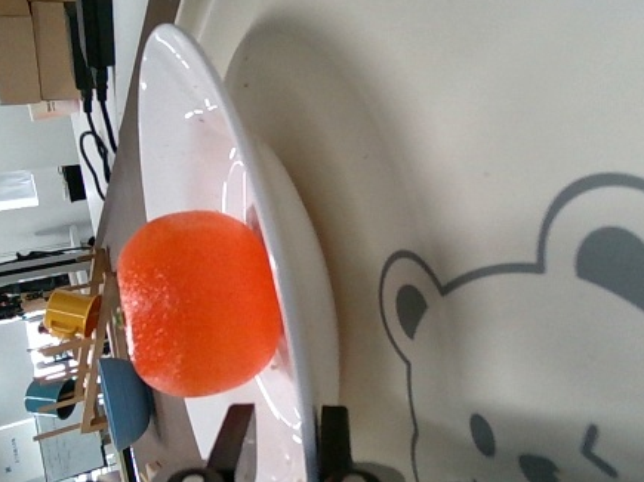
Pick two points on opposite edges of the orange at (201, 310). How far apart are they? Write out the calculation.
Real size ≈ 6.9 cm
Opposite edges: (181, 213), (218, 390)
Size in pixels = √((218 − 181)² + (390 − 213)²) = 181 px
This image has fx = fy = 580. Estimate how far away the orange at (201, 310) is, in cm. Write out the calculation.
Depth = focal length × real size / size in pixels = 580 × 6.9 / 181 = 22.1 cm
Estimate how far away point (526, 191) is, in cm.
12.0
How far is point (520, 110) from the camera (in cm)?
11.8
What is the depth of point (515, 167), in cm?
12.1
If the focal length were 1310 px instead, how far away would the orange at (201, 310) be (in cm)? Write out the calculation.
Depth = focal length × real size / size in pixels = 1310 × 6.9 / 181 = 49.9 cm
